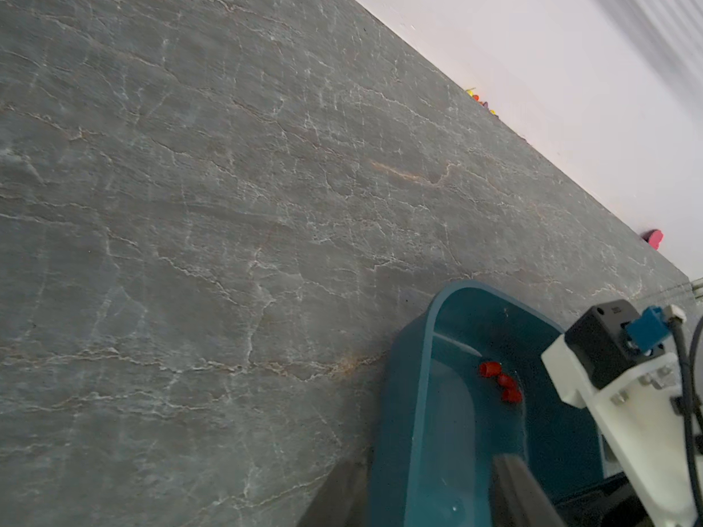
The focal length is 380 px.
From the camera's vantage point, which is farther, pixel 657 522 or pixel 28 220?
pixel 28 220

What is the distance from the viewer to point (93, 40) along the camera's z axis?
0.874ft

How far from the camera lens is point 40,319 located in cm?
20.4

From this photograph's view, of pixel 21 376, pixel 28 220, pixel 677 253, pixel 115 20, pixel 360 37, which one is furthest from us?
pixel 677 253

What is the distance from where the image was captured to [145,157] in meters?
0.254

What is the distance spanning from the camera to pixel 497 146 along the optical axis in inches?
18.21

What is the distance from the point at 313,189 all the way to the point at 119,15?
0.517 ft

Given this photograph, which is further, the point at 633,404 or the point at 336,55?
the point at 336,55

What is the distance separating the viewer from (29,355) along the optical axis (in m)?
0.197

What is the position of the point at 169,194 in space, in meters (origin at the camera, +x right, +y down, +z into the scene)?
(-0.104, -0.039, 0.251)

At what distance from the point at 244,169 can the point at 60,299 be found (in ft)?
0.399

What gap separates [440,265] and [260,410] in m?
0.184

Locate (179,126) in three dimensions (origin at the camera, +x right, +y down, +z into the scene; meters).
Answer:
(-0.106, -0.083, 0.271)

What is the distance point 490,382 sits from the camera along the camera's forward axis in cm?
31.1

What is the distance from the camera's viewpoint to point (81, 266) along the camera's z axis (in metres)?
0.219

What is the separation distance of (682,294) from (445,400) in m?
0.630

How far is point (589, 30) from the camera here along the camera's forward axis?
41.0 centimetres

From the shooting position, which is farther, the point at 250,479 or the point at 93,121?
the point at 93,121

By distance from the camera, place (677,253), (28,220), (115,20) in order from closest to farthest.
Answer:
(28,220)
(115,20)
(677,253)

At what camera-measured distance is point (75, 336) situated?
206mm

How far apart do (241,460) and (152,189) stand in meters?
0.151

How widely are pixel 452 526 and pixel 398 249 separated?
0.191 meters

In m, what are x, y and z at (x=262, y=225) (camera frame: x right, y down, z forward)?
(-0.055, -0.024, 0.272)
